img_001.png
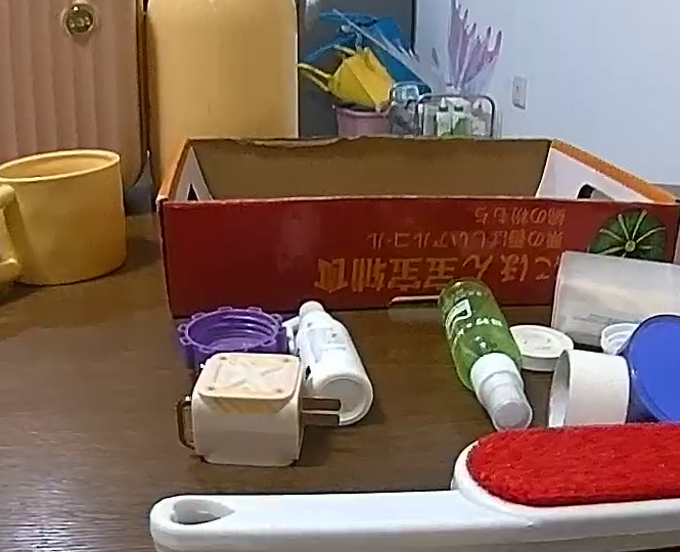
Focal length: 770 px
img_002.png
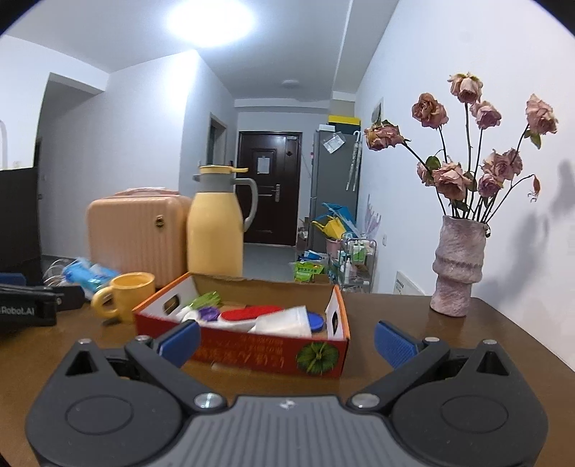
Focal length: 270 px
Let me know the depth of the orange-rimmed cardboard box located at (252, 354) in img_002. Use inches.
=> Around 13.9 inches.
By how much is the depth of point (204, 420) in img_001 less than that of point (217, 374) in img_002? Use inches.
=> 2.1 inches.
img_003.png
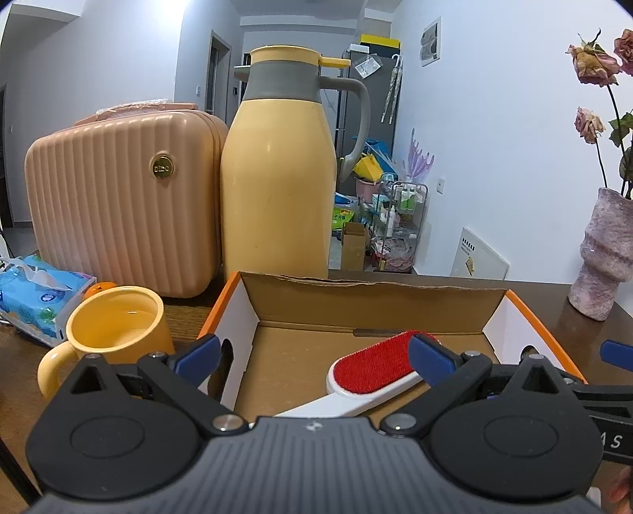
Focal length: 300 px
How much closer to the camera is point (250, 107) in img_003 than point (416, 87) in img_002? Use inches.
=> 36.2 inches.
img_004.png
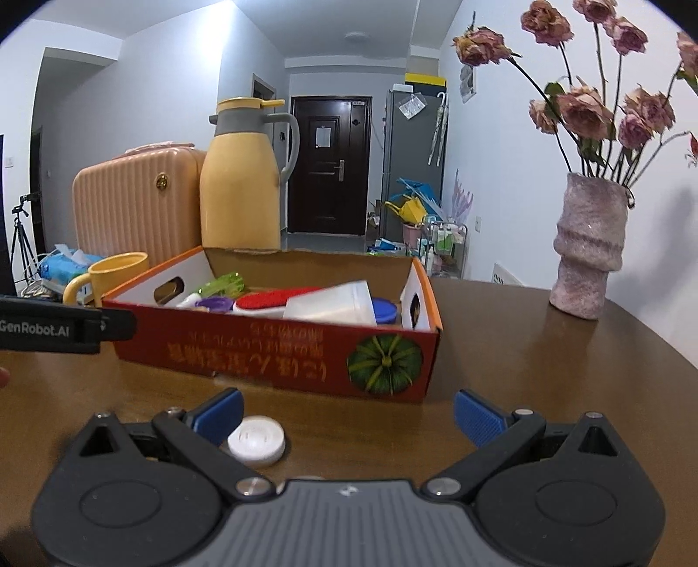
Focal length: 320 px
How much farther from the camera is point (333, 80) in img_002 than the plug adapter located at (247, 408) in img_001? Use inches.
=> 112.6 inches.
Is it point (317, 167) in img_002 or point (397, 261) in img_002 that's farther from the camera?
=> Point (317, 167) in img_002.
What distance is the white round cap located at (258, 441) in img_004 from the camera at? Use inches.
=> Around 8.1 inches.
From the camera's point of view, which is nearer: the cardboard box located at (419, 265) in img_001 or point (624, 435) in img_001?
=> Point (624, 435) in img_001.
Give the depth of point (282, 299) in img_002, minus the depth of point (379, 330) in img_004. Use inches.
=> 13.1 inches.
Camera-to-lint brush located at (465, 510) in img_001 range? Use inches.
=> Around 9.5 inches.
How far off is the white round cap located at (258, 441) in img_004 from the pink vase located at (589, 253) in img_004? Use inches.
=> Around 20.5 inches.
